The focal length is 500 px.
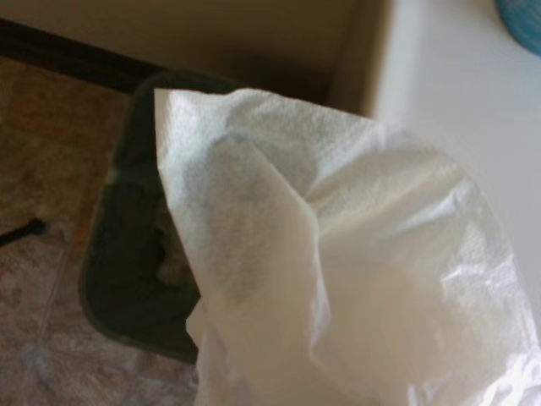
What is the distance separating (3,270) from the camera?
929 millimetres

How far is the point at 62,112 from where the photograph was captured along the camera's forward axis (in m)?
0.956

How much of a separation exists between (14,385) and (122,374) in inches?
7.57

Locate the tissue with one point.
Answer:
[337,271]

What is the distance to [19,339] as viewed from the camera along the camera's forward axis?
0.921m

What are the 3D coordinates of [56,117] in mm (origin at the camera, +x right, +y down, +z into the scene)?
(-414, -166, 955)

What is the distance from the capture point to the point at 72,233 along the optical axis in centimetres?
94.0

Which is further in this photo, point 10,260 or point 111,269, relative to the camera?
point 10,260

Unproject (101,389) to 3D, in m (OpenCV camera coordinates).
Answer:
(-0.318, 0.330, 0.920)

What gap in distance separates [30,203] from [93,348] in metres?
0.290

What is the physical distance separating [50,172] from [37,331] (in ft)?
0.956

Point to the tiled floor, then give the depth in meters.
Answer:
[41, 127], 0.952 meters

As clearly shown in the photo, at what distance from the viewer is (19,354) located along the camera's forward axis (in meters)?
0.919

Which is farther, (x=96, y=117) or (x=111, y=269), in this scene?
(x=96, y=117)

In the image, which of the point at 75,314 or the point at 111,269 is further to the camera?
the point at 75,314

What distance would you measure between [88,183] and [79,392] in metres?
0.379

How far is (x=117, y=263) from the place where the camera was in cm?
67.0

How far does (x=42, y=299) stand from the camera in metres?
0.928

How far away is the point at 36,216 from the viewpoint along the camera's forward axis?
939 millimetres
